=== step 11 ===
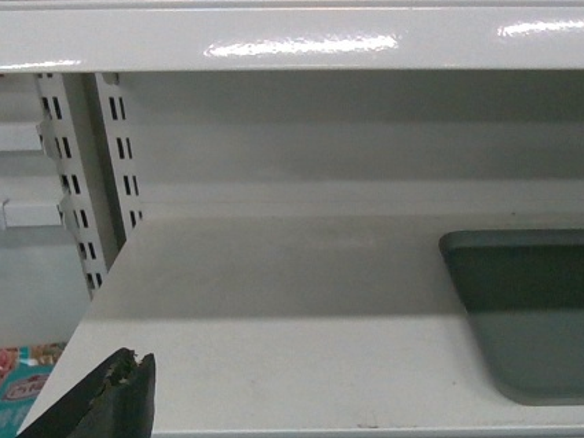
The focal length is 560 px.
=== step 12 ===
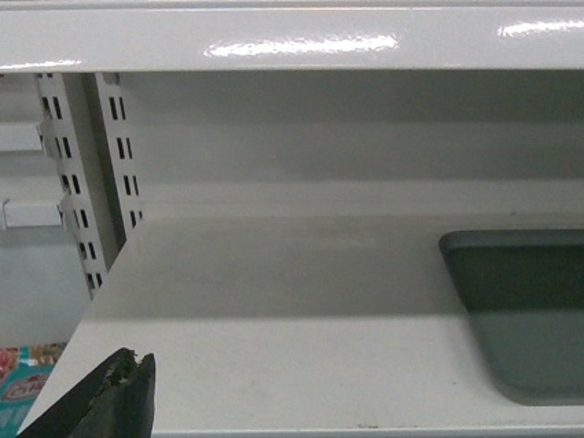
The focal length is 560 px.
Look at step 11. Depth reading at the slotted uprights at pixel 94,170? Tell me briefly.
Close to 68.9cm.
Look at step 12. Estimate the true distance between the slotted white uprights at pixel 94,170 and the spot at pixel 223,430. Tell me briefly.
Around 40.2cm, point to point.
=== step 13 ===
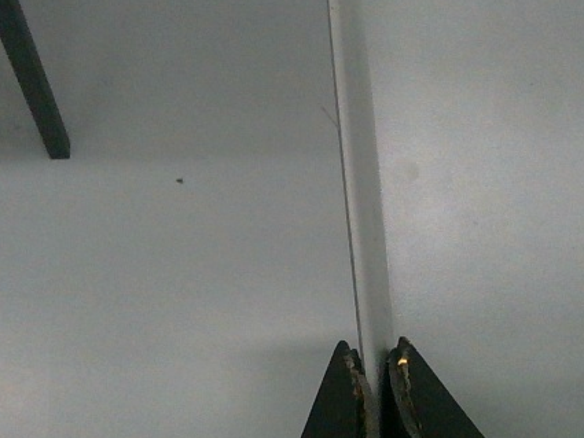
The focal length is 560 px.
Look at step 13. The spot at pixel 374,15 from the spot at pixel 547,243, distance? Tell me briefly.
Straight line: 6.5cm.
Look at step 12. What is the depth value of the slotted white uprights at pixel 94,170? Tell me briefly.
68.9cm or so.
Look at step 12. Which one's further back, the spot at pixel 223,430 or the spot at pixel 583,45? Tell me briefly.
The spot at pixel 223,430 sits farther back.
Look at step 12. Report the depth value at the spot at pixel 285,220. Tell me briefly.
Roughly 68.5cm from the viewpoint.
